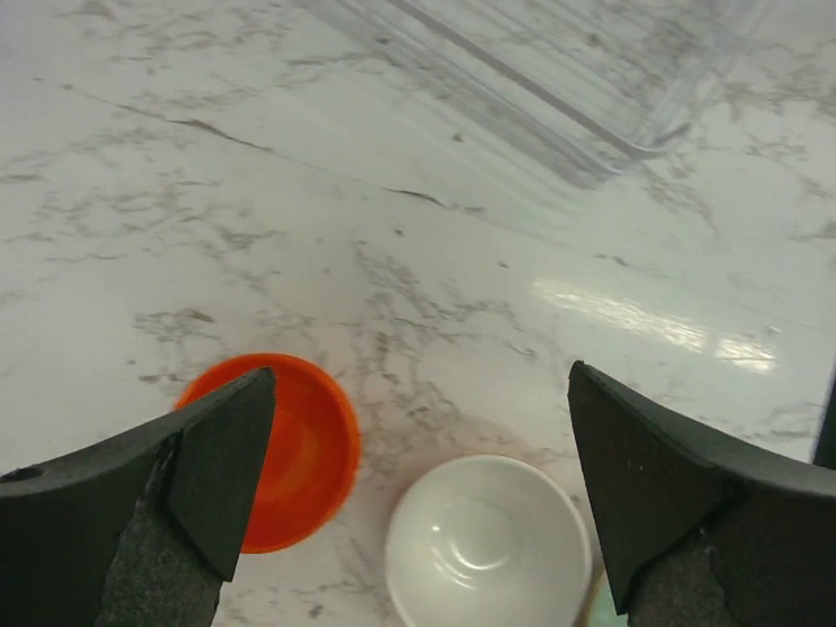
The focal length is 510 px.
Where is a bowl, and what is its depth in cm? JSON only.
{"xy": [489, 541], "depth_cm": 33.8}
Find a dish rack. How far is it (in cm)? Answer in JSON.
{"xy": [593, 85], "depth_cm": 38.1}
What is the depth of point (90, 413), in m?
0.370
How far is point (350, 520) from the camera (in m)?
0.350
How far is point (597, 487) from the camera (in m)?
0.125
